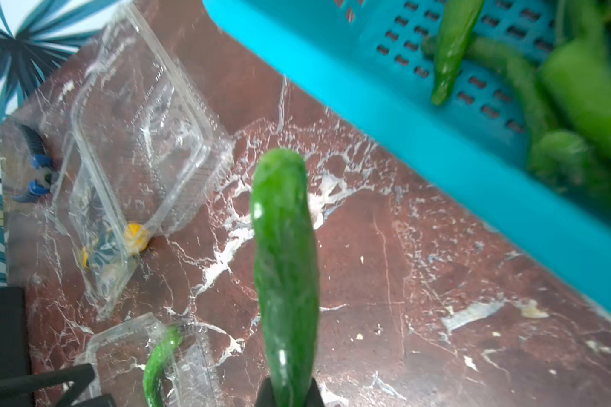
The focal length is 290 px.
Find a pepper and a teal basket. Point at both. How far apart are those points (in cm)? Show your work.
Pepper: at (466, 1), depth ≈ 14.9 cm
Teal basket: at (372, 82), depth ≈ 11.1 cm
Difference across the image ≈ 8.4 cm
Depth difference = 14.9 − 11.1 = 3.8 cm
Straight-line distance = √(difference across the image² + depth difference²) = √(8.4² + 3.8²) = 9.2 cm
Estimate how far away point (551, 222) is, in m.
0.090
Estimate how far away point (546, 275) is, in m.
0.154
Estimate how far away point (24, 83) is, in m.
0.488
